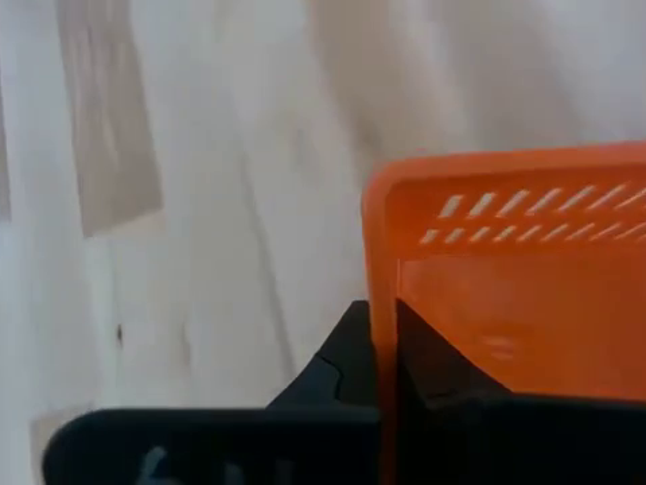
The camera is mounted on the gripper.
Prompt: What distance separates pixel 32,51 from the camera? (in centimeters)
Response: In camera coordinates, pixel 32,51 has a depth of 25.3 centimeters.

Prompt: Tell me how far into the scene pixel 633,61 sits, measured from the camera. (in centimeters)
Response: From the lens, pixel 633,61 is about 14.9 centimeters away.

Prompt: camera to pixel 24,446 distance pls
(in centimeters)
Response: From where the picture was taken, pixel 24,446 is about 20.5 centimeters away.

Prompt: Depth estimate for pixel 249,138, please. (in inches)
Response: Pixel 249,138 sits 7.7 inches from the camera.

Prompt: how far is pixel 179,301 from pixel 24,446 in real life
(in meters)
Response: The 3D distance between pixel 24,446 and pixel 179,301 comes to 0.106 meters.

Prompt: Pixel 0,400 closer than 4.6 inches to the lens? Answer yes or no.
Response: no

